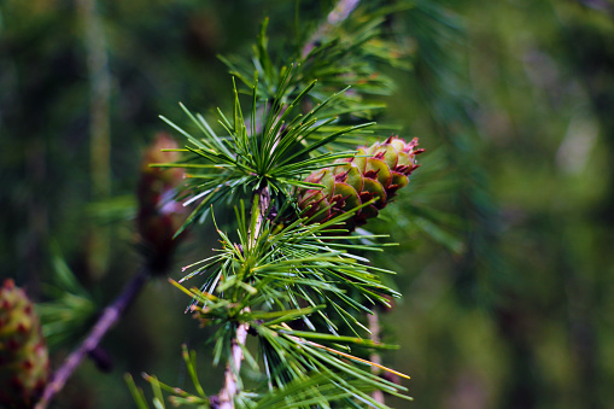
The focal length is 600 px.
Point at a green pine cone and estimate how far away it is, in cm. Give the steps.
Pixel: (361, 181)
Opposite edges: (303, 214), (424, 150)
Apparent span = sqrt((424 - 303)^2 + (214 - 150)^2) = 137 px
Real span: about 2.5 cm
Distance from the camera = focal length * real span / apparent span = 600 * 2.5 / 137 = 10.9 cm
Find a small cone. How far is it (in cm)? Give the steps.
Pixel: (159, 203)
Opposite edges: (158, 272), (161, 133)
Apparent span = sqrt((161 - 158)^2 + (272 - 133)^2) = 139 px
Real span: about 3.5 cm
Distance from the camera = focal length * real span / apparent span = 600 * 3.5 / 139 = 15.1 cm
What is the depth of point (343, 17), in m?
0.162
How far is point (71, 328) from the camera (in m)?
0.169
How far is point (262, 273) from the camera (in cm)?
10.1
